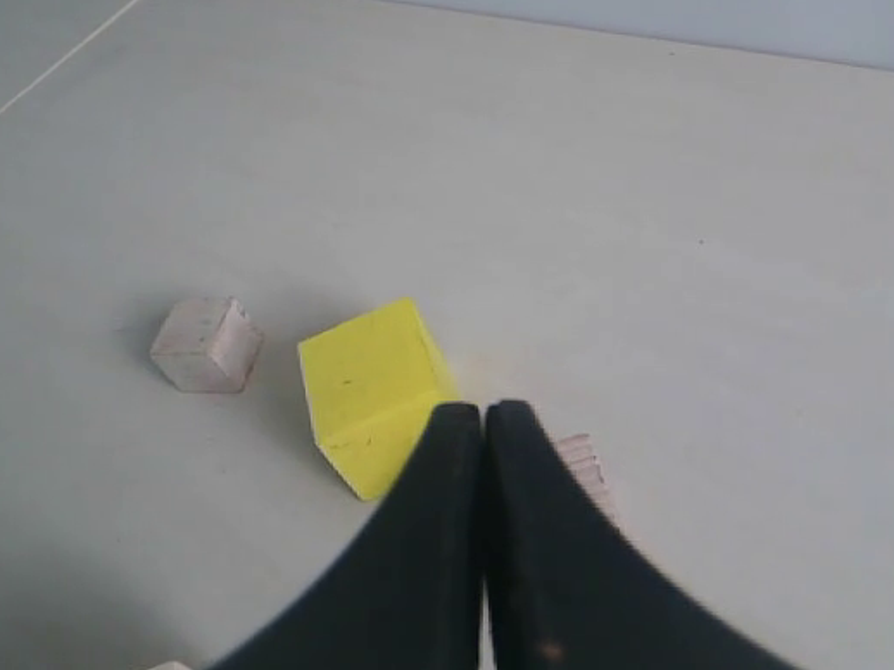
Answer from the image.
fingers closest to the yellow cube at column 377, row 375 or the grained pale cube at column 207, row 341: yellow cube
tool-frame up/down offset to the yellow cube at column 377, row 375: down by 126 mm
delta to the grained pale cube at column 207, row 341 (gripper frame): left by 144 mm; down by 149 mm; forward by 322 mm
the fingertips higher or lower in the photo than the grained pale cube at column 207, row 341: lower
